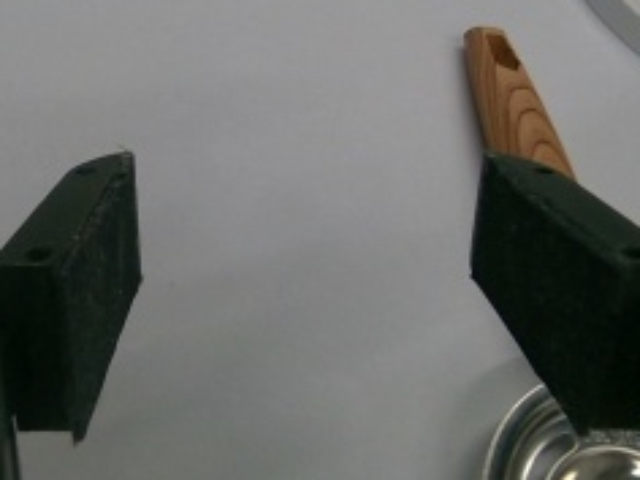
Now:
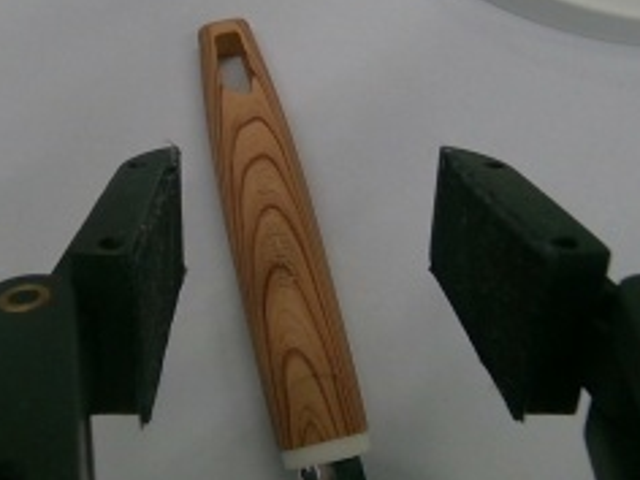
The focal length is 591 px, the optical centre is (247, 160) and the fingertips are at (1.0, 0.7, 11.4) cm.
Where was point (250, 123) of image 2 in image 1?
[520, 89]
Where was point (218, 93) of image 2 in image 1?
[491, 66]
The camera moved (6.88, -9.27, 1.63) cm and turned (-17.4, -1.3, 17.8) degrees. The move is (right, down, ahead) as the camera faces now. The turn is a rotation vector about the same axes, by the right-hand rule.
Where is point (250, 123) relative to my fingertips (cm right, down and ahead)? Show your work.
Same point in image 1: (520, 89)
Lens distortion: small
Without the rotation = (520, 89) rotated by (17.4, 1.3, -17.8) degrees = (499, -202)
Shift in y = -202 - 123 = -325 px
Pixels from centre = -202 - 160 = -362 px
Depth = (focal length * move down - pixels from centre * move ahead) / shift = (591 * (-9.27) - (-362) * 1.63) / (-325) = (-5478.57 - (-590.06)) / (-325) = -4888.51 / (-325) = 15.0 cm
Right of the camera = (x - centre x) * depth / focal length = (250 - 247) * 15.0 / 591 = 0.1 cm
Down from the camera = (y - centre y) * depth / focal length = (123 - 160) * 15.0 / 591 = -0.9 cm
Offset = (right, down, depth) - fingertips = (0.1, -0.9, 15.0) - (1.0, 0.7, 11.4) = (-0.9, -1.6, 3.6) cm
Would the fingertips close on that exact spot? no
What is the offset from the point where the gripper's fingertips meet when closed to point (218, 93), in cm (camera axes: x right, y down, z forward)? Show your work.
Same point in image 1: (491, 66)
Lens distortion: small
Without the rotation = (491, 66) rotated by (17.4, 1.3, -17.8) degrees = (462, -219)
Shift in y = -219 - 93 = -312 px
Pixels from centre = -219 - 160 = -379 px
Depth = (focal length * move down - pixels from centre * move ahead) / shift = (591 * (-9.27) - (-379) * 1.63) / (-312) = (-5478.57 - (-617.77)) / (-312) = -4860.8 / (-312) = 15.6 cm
Right of the camera = (x - centre x) * depth / focal length = (218 - 247) * 15.6 / 591 = -0.8 cm
Down from the camera = (y - centre y) * depth / focal length = (93 - 160) * 15.6 / 591 = -1.8 cm
Offset = (right, down, depth) - fingertips = (-0.8, -1.8, 15.6) - (1.0, 0.7, 11.4) = (-1.8, -2.5, 4.2) cm
Would the fingertips close on that exact spot? no
